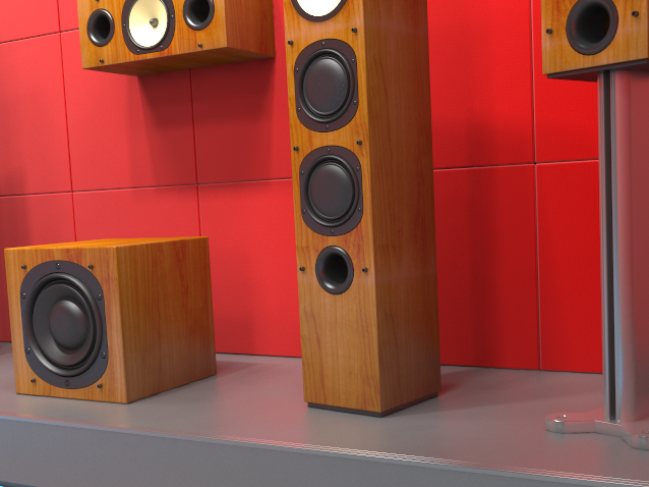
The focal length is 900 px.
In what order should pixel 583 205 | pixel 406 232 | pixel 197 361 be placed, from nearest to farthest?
pixel 406 232 < pixel 583 205 < pixel 197 361

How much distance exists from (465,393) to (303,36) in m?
0.84

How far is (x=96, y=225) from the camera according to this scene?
2.85 metres

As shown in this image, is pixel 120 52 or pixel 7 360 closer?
pixel 120 52

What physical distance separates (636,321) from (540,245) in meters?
0.59

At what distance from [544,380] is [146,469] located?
0.92 meters

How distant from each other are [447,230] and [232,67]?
784 millimetres

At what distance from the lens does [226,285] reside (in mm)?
2627

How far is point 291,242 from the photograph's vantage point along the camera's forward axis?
2.51m

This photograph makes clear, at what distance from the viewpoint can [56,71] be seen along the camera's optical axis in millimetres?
2889

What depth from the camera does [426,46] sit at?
1.92m

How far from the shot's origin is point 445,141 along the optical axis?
227 cm

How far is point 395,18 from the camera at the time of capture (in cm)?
184

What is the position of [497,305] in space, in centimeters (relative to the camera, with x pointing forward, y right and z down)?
(223, 43, 15)

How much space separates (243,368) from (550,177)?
93cm

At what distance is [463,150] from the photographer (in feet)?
7.36

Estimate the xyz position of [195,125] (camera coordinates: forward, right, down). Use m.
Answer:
(2.64, -0.37, -0.34)

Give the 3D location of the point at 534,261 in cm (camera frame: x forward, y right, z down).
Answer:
(218, 51, 4)

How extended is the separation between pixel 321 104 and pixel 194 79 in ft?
2.97

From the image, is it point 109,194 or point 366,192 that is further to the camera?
point 109,194

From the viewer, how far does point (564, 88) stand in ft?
6.94

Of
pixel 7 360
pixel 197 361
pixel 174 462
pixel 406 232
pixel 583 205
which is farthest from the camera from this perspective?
pixel 7 360

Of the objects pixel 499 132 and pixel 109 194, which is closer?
pixel 499 132
